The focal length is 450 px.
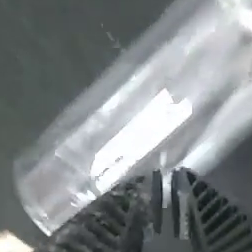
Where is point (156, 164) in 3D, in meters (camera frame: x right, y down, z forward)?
(0.011, 0.013, 0.158)

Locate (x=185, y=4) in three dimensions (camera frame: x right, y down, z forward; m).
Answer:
(0.018, -0.038, 0.140)

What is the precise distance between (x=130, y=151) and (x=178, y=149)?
0.016m

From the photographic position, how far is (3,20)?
5.83 inches

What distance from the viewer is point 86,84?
0.153 m

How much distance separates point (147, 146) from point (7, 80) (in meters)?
0.051

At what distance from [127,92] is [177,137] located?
0.074 ft

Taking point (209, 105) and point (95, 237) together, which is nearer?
point (95, 237)

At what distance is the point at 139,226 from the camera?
0.375 feet

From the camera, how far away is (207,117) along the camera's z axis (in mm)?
149

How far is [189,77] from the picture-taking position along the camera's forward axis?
14.6 centimetres

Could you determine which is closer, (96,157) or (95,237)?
(95,237)

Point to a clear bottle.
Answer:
[180,82]

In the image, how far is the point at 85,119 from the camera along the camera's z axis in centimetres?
15.7

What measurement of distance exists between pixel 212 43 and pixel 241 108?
24mm

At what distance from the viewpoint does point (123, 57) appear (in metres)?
0.148

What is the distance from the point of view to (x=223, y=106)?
0.147 m
